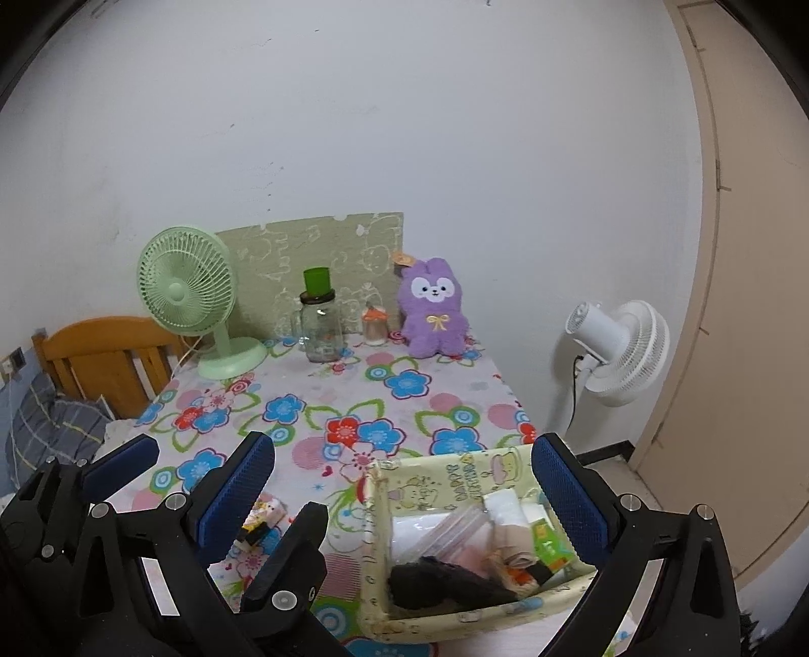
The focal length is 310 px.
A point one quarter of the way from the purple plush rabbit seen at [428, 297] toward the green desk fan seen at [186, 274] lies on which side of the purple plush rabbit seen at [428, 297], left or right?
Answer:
Left
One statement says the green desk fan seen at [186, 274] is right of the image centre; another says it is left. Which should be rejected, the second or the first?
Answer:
The first
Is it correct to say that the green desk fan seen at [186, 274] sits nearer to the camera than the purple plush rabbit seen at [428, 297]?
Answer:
Yes
